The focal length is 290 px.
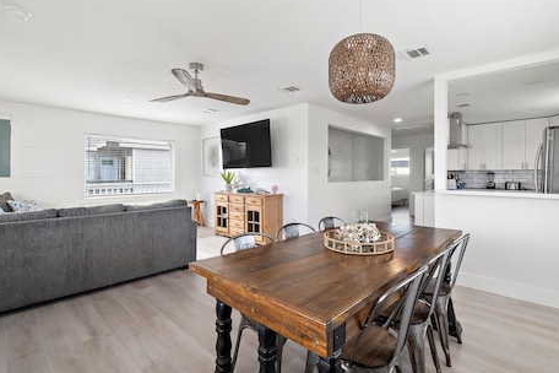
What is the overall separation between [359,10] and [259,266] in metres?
1.90

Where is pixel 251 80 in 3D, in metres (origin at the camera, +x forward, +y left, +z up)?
(3.70, 0.35, 1.38)

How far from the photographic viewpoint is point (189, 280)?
3.60 meters

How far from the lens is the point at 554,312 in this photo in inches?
106

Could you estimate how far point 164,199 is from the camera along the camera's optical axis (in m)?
7.09

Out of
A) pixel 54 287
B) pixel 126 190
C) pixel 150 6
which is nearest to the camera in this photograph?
pixel 150 6

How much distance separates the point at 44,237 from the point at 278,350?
258cm

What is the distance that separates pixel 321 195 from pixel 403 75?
8.55ft

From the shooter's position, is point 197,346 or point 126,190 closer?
point 197,346

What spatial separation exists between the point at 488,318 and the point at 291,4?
3076 millimetres

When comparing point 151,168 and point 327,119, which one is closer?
point 327,119

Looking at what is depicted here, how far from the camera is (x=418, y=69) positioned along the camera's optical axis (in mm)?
3193

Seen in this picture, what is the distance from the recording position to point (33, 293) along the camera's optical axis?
9.53ft

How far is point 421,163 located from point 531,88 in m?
4.75

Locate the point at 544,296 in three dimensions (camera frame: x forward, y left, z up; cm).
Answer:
(284, -260, -106)

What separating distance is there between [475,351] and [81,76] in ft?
16.0

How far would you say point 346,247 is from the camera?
74.0 inches

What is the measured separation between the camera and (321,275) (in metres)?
1.50

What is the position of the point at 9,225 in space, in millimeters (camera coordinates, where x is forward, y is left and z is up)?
(2778, 2453, -338)

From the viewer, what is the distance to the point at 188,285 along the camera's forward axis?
136 inches

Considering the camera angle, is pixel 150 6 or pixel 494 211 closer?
pixel 150 6

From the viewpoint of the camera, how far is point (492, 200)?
10.2 feet

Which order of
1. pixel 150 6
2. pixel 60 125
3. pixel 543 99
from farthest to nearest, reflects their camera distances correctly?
1. pixel 60 125
2. pixel 543 99
3. pixel 150 6
